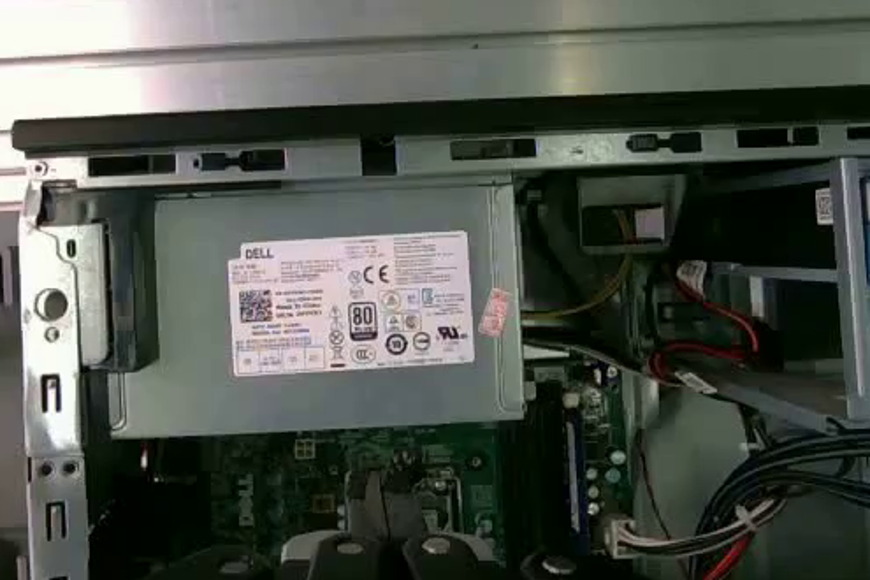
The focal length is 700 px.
which way does the white printed label near (366, 301) need to move to get to the grey metal box near (187, 394)? left or right?
Answer:
left
Judging by the image, which way, down or up, should the grey metal box near (187, 394) go to reach the white printed label near (366, 301)?
Answer:
up
Is the white printed label near (366, 301) too wide for gripper fingers that max out at 2 centimeters? Reply YES or NO.
Answer:
YES
